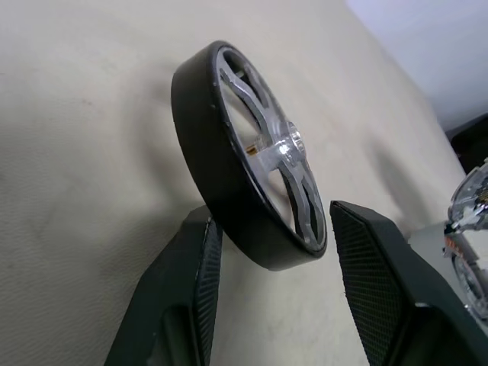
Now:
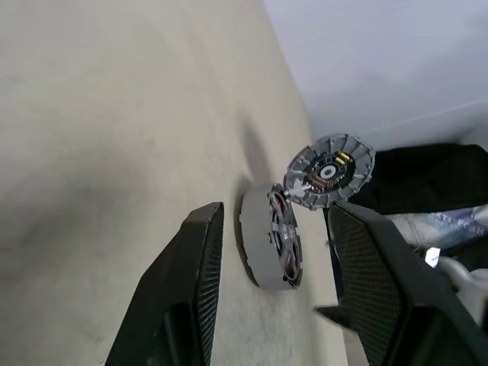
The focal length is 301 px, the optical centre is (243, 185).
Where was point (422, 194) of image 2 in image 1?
out of view
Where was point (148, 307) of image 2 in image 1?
on the gripper
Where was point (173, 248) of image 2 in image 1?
on the gripper
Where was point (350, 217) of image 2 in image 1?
on the gripper
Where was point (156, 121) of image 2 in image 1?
hidden
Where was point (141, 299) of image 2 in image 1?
on the gripper
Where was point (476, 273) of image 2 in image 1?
out of view
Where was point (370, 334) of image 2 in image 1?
on the gripper
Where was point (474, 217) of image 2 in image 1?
out of view
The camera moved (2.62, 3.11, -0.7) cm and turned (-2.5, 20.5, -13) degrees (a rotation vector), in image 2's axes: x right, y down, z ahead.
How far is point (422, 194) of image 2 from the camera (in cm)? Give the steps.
In image 1: out of view, so can't triangulate
Estimated depth ≈ 86.4 cm
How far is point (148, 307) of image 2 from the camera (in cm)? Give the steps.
In image 1: it moves with the camera, so can't triangulate
Estimated depth ≈ 6.1 cm
